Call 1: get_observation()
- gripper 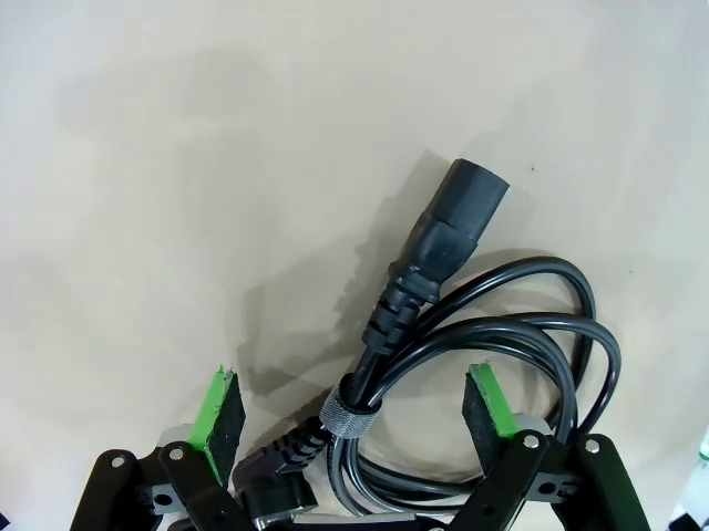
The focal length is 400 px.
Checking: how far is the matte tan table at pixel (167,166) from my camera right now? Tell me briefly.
4.8 in.

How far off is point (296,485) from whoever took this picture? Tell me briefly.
Roughly 5.7 in.

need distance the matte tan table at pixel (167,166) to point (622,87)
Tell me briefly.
Roughly 6.4 in.

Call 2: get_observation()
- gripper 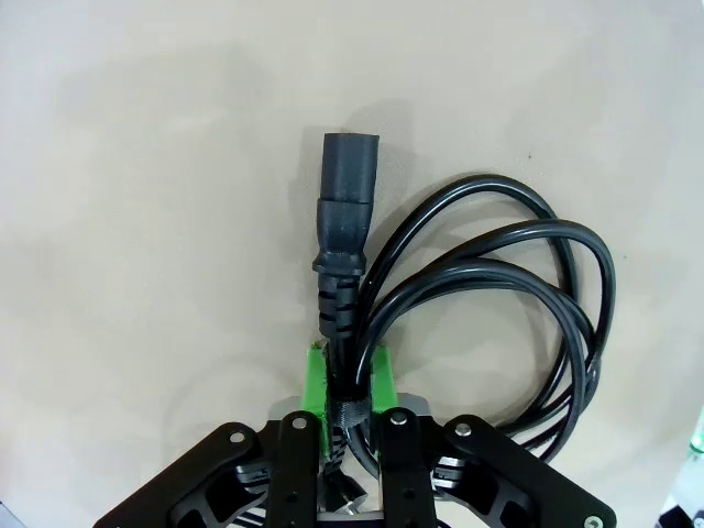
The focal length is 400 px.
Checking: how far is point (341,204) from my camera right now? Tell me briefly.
4.4 in.

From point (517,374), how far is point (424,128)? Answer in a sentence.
It comes to 4.3 in.

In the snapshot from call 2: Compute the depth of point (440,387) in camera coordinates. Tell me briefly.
Around 6.4 in.

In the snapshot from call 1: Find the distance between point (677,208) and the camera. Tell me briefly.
5.0 in, roughly.

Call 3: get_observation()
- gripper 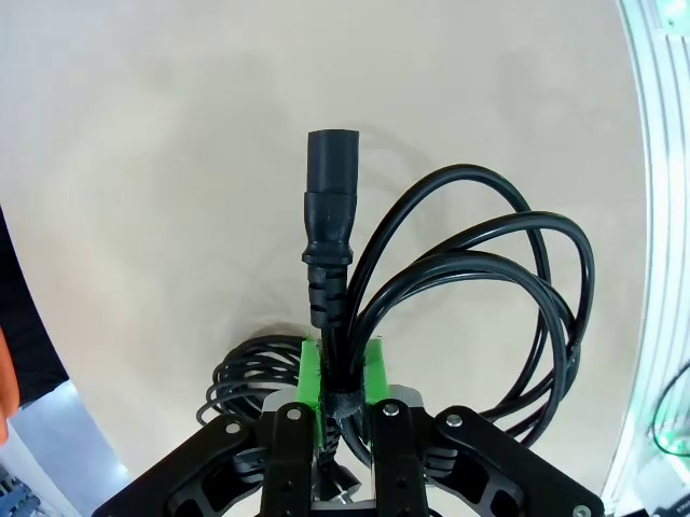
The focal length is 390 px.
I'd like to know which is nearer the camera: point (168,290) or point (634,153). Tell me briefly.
Point (634,153).

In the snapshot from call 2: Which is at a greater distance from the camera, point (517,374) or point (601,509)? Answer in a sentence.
I'd go with point (517,374).

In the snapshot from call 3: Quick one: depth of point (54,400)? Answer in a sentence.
I'd estimate 70.1 in.

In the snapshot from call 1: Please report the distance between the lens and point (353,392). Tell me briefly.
Around 5.1 in.

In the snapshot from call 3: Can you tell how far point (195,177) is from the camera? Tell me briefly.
Roughly 10.6 in.

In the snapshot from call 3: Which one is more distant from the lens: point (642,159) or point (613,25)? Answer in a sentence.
The farther one is point (642,159).

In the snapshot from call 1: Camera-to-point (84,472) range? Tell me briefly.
7.1 in, roughly.

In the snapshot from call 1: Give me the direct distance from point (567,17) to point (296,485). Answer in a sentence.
The distance is about 7.9 in.

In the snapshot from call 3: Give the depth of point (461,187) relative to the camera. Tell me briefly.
9.7 in from the camera.

